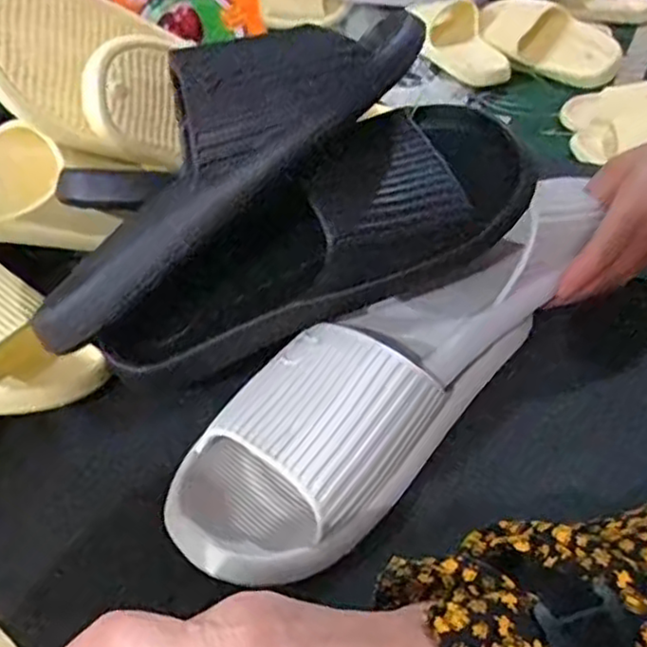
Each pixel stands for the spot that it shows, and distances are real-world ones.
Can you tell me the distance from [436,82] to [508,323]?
0.692 metres

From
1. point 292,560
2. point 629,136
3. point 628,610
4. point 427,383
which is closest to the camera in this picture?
point 628,610

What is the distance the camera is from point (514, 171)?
1.377 feet

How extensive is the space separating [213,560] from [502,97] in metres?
0.898

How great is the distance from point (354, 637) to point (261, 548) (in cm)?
13.3

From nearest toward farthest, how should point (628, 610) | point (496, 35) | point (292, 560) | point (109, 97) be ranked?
point (628, 610), point (292, 560), point (109, 97), point (496, 35)

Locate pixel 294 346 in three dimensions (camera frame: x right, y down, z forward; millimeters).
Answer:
(-15, 15, 415)

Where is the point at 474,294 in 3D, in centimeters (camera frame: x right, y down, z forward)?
(9.3, -1.7, 42.6)

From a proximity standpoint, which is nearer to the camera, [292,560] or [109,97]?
[292,560]

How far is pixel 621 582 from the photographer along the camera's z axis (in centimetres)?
25.6

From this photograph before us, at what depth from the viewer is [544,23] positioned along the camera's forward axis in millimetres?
1106

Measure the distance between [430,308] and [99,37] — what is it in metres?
0.312

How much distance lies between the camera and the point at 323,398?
0.374m

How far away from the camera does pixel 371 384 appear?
1.213 feet

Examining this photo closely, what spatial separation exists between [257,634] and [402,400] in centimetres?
17.8

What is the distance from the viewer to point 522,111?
1.007m

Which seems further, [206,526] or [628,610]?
[206,526]

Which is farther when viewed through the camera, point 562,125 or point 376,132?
point 562,125

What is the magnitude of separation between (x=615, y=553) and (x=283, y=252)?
0.246 m

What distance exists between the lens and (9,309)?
1.522 ft

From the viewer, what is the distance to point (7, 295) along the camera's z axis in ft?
1.544

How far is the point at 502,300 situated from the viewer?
42.8cm

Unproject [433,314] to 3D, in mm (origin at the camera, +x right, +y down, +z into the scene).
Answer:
(68, -5, 431)
